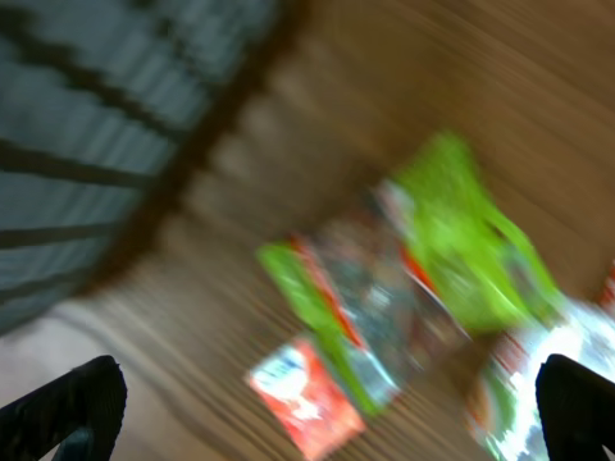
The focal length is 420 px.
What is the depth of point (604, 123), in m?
0.320
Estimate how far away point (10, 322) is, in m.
0.272
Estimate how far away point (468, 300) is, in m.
0.294
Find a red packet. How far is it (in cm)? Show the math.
Pixel: (301, 395)
Edges: (278, 418), (334, 381)
Size in pixels = √((334 − 278)² + (418 − 381)²) = 67 px
Real size ≈ 4.6 cm
Depth = focal length × real size / size in pixels = 420 × 4.6 / 67 = 28.8 cm
